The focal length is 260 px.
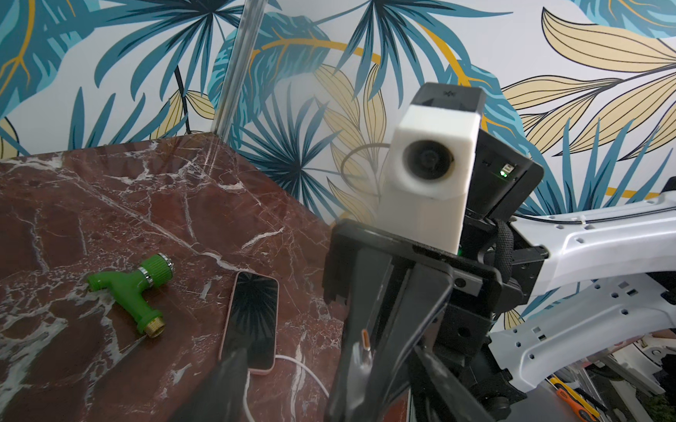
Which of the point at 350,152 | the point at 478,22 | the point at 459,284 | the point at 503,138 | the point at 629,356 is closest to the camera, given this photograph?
the point at 459,284

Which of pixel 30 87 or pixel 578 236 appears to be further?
pixel 30 87

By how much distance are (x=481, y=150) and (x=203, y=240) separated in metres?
0.440

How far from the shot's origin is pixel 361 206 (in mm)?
729

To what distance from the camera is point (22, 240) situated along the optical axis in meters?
0.302

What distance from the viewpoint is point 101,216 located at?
0.379m

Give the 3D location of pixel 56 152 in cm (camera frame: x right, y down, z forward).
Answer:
(-47.3, -9.2, 41.3)

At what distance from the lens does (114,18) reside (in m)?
0.411

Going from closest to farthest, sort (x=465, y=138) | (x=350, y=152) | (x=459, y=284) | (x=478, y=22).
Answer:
1. (x=465, y=138)
2. (x=459, y=284)
3. (x=478, y=22)
4. (x=350, y=152)

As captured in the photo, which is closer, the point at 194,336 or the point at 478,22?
the point at 194,336

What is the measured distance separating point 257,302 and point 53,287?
243mm

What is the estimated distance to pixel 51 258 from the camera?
305mm

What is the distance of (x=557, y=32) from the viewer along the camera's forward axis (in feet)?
1.603

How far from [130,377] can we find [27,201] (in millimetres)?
281

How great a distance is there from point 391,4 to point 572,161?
481 mm

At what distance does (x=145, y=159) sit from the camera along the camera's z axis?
0.512 metres

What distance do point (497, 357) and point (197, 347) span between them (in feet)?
1.353

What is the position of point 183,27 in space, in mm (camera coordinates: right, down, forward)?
(-319, -354, 521)

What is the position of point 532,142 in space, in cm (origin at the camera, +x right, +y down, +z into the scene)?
(40.3, -13.3, 55.8)

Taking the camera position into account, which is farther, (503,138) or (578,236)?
(503,138)

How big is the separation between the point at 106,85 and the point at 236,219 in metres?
0.321

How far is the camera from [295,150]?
2.409 ft

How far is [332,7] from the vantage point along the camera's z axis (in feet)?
1.936
